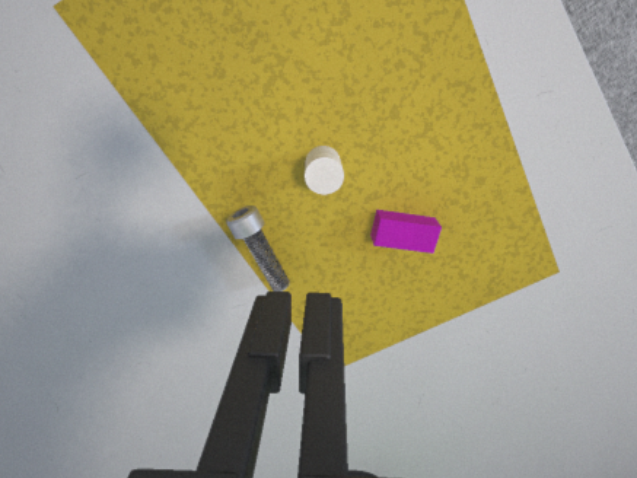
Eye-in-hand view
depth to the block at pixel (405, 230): 27.4 cm
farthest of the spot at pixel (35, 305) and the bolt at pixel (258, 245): the spot at pixel (35, 305)
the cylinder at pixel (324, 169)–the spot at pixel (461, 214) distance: 12.5 cm
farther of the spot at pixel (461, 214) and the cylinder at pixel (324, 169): the spot at pixel (461, 214)
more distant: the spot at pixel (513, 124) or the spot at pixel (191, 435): the spot at pixel (191, 435)
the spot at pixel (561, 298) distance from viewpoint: 33.2 cm
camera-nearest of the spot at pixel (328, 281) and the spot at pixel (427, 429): the spot at pixel (328, 281)
